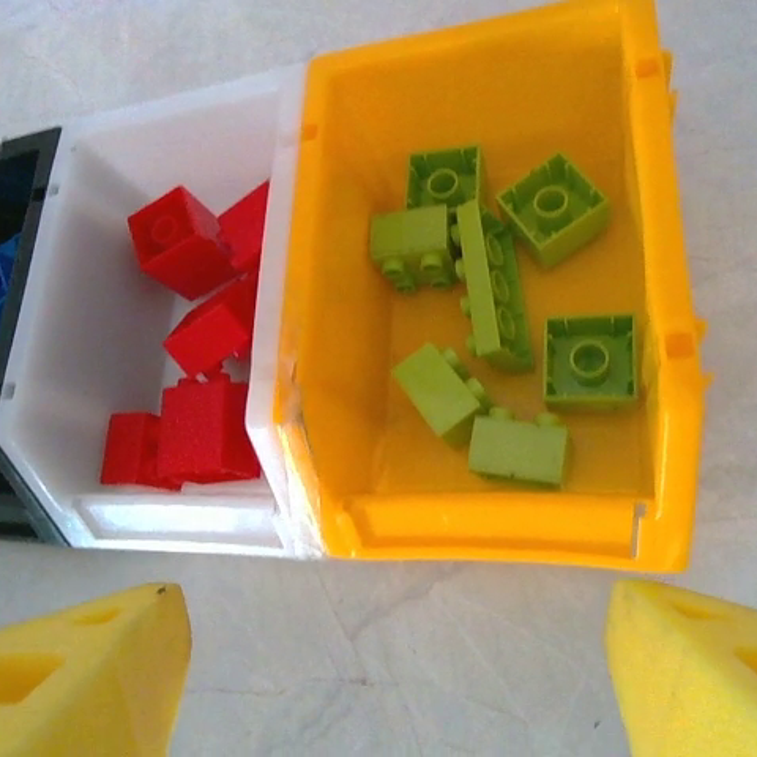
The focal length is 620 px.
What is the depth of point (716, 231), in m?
0.239
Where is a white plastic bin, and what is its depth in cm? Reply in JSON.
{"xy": [89, 358], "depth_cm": 26.4}
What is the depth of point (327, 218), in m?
0.215
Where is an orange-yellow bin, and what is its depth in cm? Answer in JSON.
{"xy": [570, 78], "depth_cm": 21.4}
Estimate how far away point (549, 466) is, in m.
0.202
